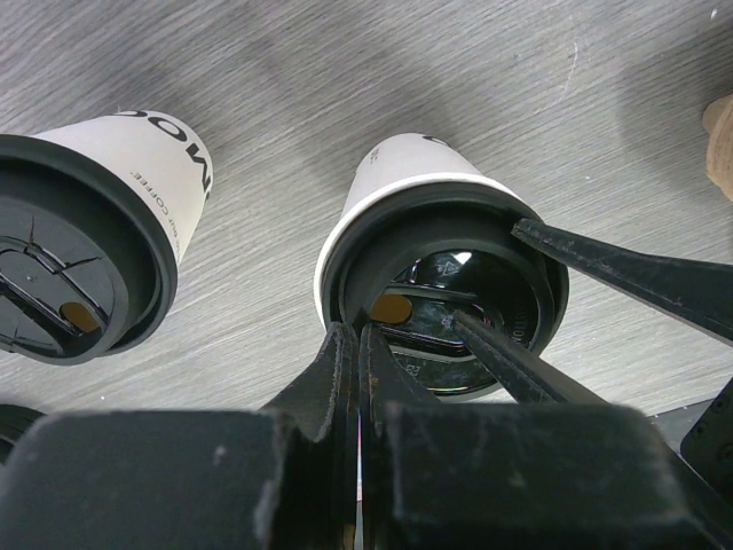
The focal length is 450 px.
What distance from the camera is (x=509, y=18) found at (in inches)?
8.55

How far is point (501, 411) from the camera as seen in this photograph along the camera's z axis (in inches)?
1.35

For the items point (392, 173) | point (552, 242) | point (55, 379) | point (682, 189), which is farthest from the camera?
point (55, 379)

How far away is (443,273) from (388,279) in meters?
0.019

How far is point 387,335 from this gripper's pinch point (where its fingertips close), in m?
0.014

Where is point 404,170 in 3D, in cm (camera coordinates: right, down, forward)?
(1.3, -3.8, 15.8)

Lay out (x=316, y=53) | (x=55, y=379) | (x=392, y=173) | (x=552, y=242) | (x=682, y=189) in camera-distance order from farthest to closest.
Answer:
(x=55, y=379), (x=682, y=189), (x=316, y=53), (x=392, y=173), (x=552, y=242)

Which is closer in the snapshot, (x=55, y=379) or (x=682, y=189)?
(x=682, y=189)

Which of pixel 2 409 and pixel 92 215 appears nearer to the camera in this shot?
pixel 92 215

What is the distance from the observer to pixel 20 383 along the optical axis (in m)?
0.346

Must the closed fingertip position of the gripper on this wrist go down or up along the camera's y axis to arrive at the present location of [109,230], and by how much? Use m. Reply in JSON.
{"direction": "up", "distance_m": 0.034}

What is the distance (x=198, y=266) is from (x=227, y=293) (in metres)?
0.026

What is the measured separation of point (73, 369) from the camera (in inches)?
13.36

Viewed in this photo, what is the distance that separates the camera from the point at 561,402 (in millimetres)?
114

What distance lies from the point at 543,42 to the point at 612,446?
0.240m

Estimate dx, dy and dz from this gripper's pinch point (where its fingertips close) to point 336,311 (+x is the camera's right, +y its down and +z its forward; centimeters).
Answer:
(-0.8, -0.6, 1.2)

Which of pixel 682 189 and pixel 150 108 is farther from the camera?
pixel 682 189

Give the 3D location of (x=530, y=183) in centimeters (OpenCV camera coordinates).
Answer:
(9.6, -5.5, 26.3)

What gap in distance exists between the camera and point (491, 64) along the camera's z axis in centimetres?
22.8

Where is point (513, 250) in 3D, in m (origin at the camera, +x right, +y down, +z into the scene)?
(0.046, -0.008, 0.140)

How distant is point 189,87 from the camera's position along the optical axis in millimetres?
232

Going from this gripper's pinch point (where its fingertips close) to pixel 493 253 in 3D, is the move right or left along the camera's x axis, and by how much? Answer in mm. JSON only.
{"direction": "right", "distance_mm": 43}

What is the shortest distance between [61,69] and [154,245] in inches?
5.65

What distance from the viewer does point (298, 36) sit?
0.722 ft

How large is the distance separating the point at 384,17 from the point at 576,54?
3.91 inches

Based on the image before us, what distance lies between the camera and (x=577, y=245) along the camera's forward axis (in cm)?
12.0

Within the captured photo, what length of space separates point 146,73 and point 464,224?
190mm
